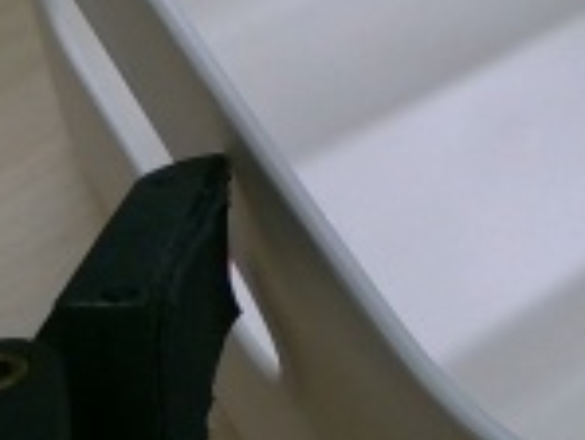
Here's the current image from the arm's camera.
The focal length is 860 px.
Q: Estimate the camera's range to pixel <473, 33>. (Unit: centimeters) Just the number.
A: 28.0
Q: From where this photo was taken, how far away is pixel <304, 37>? (Unit: centimeters) Just the number.
A: 27.1
Q: Does pixel <96, 210> lie farther from the camera than pixel <170, 210>? Yes or no?
A: yes
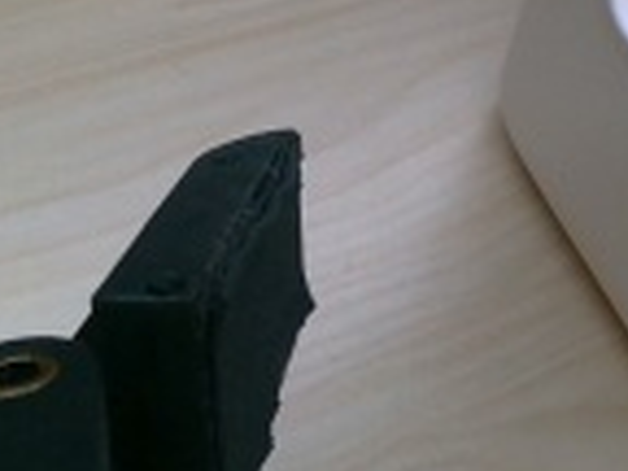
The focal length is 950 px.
Q: Estimate the camera's range to pixel <237, 23>. (Unit: centimeters) Just the number.
A: 30.4
Q: From where this photo was taken, how far away is pixel <351, 150>? (Unit: centimeters) Just the number.
A: 28.3
Q: Does pixel <163, 298> lie farther from the camera than pixel <372, 80>? Yes or no?
A: no
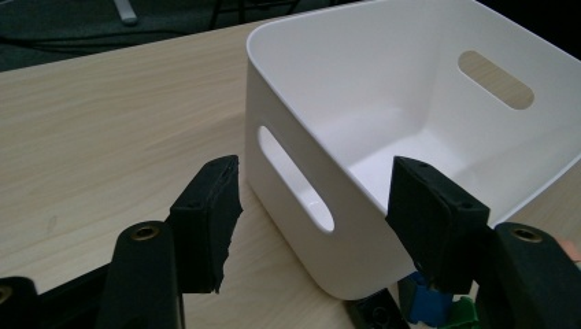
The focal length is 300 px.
Q: Estimate the camera's range to pixel <515, 159>. (Unit: centimeters) Just the number.
A: 29.7
Q: From where this photo was taken, how far away is pixel <93, 18>? (Unit: centimeters) Just the number.
A: 146.0
Q: Does pixel <444, 244> lie farther from the camera than pixel <551, 154>? Yes or no?
A: no
